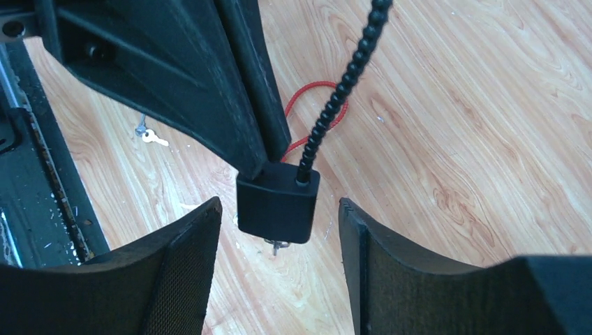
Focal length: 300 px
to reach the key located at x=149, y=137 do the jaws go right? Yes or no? no
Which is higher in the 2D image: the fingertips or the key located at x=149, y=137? In the 2D image, the key located at x=149, y=137 appears higher than the fingertips.
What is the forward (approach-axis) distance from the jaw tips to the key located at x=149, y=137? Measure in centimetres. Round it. About 18 centimetres.
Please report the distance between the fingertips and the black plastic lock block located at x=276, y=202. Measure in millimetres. About 28 millimetres straight-line.
